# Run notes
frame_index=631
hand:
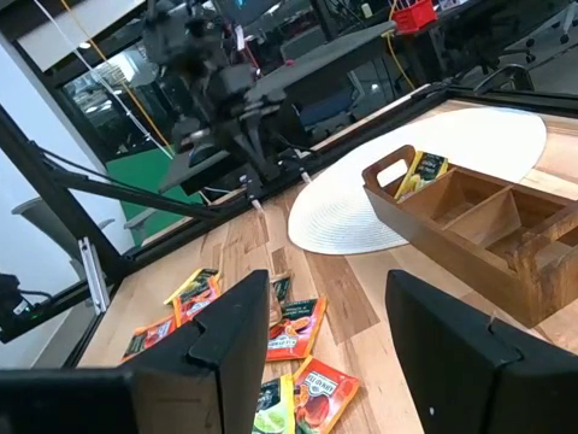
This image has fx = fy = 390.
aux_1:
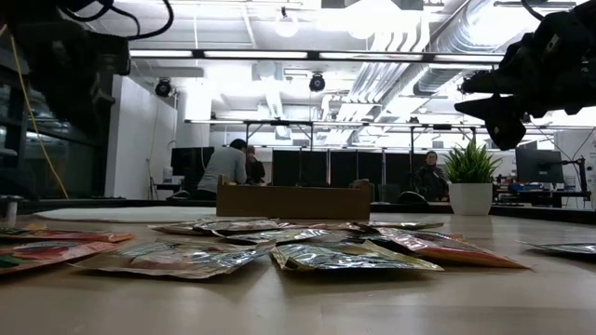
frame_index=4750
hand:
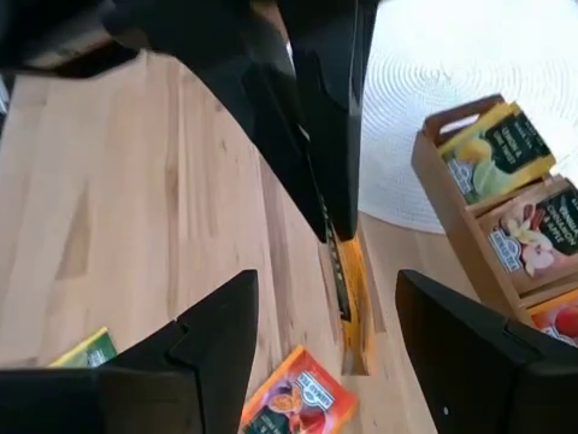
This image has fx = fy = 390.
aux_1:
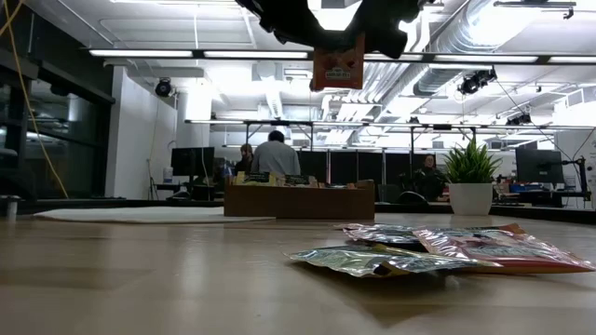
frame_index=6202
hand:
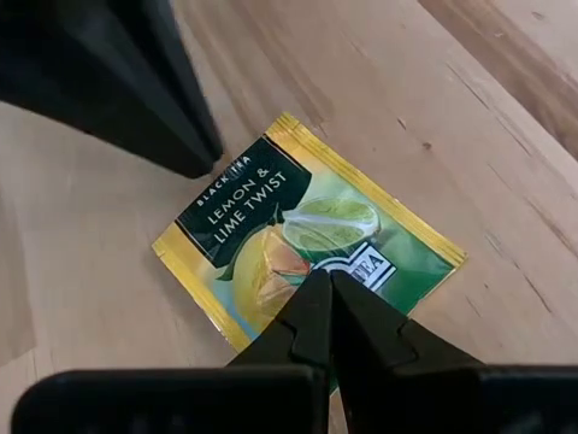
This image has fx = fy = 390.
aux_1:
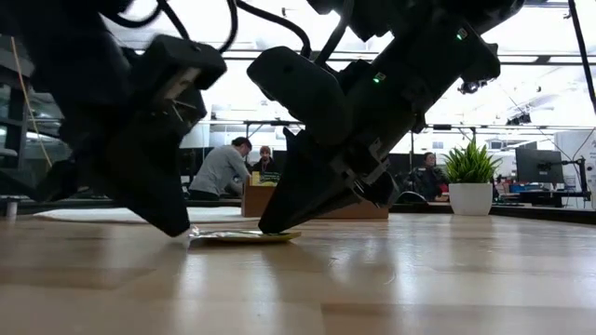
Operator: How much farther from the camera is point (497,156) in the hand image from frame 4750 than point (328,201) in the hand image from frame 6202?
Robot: 18.5cm
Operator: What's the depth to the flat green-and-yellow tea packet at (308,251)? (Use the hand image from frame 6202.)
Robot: roughly 11.1cm
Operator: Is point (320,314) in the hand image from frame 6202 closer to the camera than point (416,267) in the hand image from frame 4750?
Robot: yes
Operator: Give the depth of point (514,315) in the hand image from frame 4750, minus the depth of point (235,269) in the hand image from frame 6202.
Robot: 14.9cm
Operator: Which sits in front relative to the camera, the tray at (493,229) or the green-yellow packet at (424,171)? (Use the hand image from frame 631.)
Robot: the tray
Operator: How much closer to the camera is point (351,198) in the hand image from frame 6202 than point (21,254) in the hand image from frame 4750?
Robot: 28.6cm
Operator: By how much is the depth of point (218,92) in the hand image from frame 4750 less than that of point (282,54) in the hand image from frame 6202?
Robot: 3.4cm
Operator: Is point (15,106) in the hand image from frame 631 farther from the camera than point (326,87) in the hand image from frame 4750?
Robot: yes
